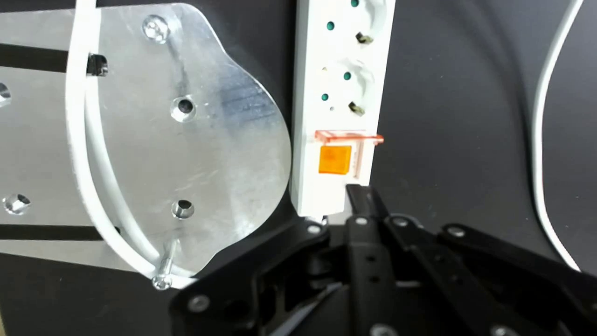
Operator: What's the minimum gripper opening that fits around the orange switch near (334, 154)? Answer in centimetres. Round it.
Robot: approximately 2 centimetres
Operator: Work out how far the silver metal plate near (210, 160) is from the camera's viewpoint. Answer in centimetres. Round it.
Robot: approximately 23 centimetres
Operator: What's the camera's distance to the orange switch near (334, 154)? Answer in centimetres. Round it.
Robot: approximately 22 centimetres
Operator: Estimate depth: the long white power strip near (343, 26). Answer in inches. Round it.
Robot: approximately 8 inches
